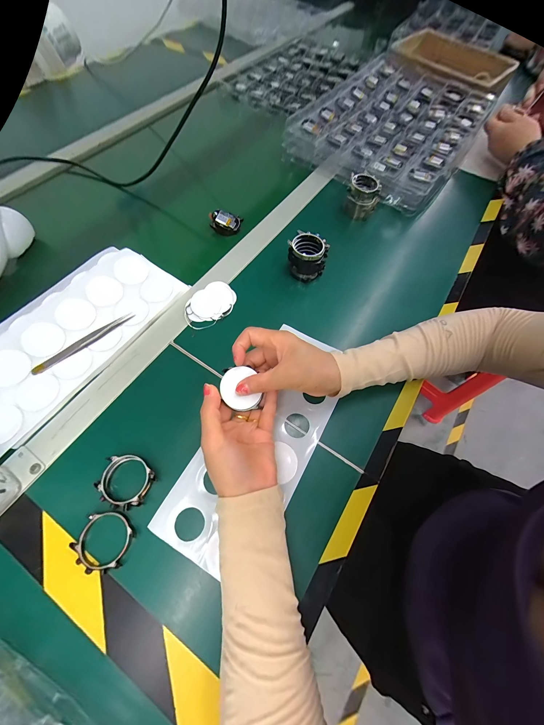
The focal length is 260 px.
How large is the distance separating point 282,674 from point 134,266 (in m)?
0.449

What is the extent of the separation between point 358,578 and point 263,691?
310mm

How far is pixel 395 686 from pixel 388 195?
0.759m

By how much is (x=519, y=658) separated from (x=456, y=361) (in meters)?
0.235

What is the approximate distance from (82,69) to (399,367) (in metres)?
1.197

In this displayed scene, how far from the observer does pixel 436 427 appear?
3.523 feet

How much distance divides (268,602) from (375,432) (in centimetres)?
19.0

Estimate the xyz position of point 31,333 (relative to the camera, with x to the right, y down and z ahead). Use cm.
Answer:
(-29.5, -3.6, 31.5)

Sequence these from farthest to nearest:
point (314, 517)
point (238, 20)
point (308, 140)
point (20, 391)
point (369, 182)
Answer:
point (238, 20) → point (308, 140) → point (369, 182) → point (20, 391) → point (314, 517)

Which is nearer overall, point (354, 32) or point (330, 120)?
point (330, 120)

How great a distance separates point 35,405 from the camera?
291 mm

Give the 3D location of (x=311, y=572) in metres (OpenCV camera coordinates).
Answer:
(0.037, 0.195, 0.239)

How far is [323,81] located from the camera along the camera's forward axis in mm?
700

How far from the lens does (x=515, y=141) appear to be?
1.879 feet

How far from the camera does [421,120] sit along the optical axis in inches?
24.00

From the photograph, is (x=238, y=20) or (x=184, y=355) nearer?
(x=184, y=355)

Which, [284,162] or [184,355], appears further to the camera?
[284,162]

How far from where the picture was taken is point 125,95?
2.510 ft

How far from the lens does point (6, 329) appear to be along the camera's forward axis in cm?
32.5

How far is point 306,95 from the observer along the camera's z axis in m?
0.696

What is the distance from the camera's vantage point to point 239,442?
0.263 metres

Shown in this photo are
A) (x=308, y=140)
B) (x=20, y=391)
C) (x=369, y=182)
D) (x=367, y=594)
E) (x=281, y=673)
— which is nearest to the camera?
(x=281, y=673)

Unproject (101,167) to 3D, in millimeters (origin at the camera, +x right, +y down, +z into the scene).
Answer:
(-333, -382, 503)
